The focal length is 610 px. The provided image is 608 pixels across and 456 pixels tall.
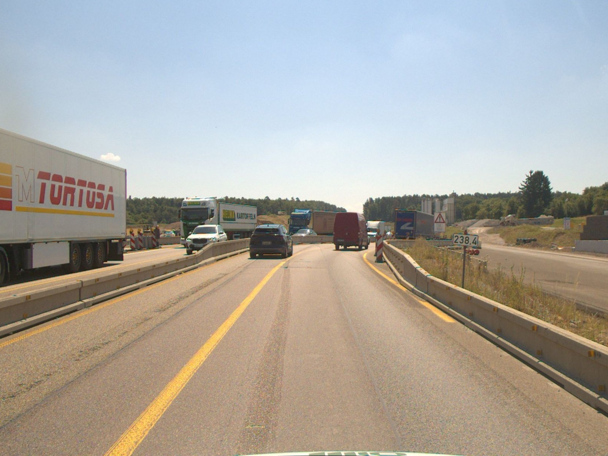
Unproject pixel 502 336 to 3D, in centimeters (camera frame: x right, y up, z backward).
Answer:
(267, -140, -819)

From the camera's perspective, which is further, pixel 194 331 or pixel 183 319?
pixel 183 319

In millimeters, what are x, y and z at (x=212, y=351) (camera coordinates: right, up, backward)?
(-1111, -1425, -7483)

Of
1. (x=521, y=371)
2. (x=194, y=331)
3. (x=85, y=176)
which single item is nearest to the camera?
(x=521, y=371)

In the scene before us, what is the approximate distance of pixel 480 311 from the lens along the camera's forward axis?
9.65 meters

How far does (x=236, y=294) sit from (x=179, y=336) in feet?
17.3

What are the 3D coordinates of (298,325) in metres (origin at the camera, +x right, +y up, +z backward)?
(-0.09, -1.44, -9.51)

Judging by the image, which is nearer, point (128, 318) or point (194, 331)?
point (194, 331)

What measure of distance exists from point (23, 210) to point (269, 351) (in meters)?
12.8

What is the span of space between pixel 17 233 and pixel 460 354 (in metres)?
14.0

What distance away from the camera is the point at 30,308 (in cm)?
962

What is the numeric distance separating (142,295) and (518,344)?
8.97 m

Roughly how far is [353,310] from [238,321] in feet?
7.39

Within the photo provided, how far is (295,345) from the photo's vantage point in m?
7.94

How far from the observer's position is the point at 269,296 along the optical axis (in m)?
13.4

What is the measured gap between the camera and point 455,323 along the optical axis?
993cm

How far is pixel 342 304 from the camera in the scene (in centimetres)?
1207

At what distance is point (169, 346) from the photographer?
25.5 ft

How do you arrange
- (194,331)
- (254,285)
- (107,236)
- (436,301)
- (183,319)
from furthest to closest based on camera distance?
(107,236) → (254,285) → (436,301) → (183,319) → (194,331)

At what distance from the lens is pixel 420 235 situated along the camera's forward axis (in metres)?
69.1

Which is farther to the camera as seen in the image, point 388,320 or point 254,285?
point 254,285

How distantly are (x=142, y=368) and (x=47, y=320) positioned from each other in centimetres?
442

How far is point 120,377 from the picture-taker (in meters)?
6.27
